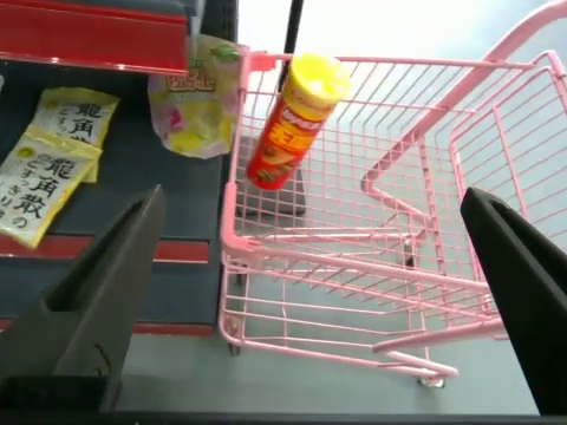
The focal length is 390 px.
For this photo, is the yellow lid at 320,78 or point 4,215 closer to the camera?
yellow lid at 320,78
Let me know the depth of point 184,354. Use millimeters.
1016
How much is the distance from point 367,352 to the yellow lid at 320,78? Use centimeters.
85.5
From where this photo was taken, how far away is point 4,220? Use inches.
22.7
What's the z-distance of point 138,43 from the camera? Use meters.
0.270
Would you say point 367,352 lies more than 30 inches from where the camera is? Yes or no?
Yes.
